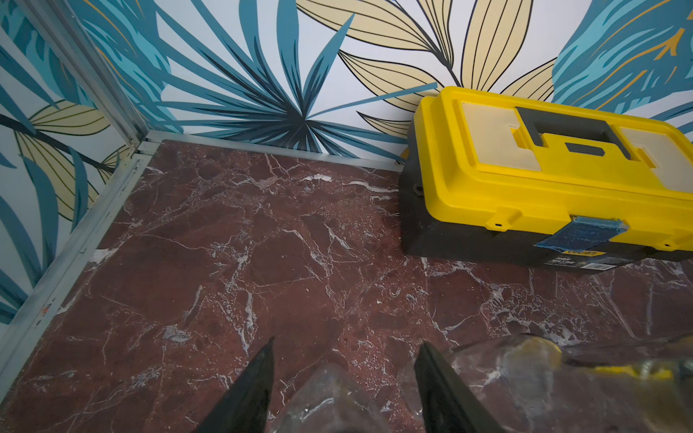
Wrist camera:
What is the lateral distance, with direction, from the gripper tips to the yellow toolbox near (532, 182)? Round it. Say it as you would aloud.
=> eighteen centimetres right
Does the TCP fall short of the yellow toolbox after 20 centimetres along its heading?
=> no
